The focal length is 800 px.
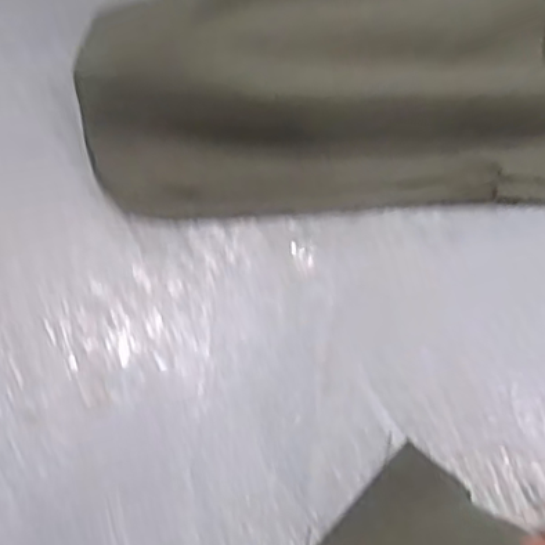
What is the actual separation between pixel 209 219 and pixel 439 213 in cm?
22.4

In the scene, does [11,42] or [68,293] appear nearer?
[68,293]

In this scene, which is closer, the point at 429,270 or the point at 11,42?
the point at 429,270

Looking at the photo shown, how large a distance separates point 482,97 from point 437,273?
17.9cm

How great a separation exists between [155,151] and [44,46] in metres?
0.202

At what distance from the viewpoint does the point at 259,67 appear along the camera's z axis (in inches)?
29.82

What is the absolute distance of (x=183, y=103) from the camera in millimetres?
762

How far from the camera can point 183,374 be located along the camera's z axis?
0.740m

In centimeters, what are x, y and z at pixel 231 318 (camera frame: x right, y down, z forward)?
(-3.7, 4.3, 75.6)

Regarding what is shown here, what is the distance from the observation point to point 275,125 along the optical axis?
766 millimetres

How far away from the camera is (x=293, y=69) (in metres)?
0.761

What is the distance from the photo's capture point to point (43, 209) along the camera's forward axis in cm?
80.4

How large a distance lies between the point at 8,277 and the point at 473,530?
47.7cm

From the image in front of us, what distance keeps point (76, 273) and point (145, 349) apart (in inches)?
4.02

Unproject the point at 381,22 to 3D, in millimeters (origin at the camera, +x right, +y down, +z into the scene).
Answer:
(107, -245, 782)

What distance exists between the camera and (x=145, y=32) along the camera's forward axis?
0.747 meters

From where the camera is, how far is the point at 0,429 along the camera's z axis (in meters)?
0.727

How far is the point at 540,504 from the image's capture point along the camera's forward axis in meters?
0.666

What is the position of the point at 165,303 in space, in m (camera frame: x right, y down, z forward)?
(-0.100, 0.029, 0.771)

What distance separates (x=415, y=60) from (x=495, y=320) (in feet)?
0.867
